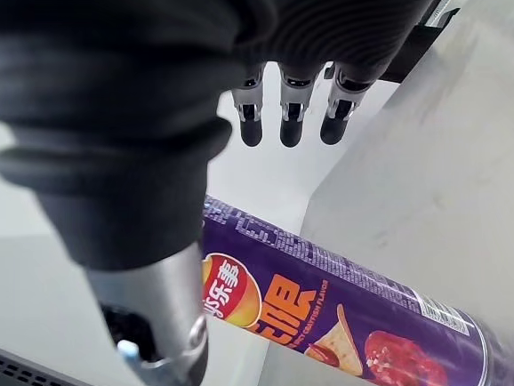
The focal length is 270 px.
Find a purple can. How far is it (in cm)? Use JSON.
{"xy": [273, 284], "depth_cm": 12.6}
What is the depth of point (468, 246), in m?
0.233
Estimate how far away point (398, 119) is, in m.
0.460
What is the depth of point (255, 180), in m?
0.714
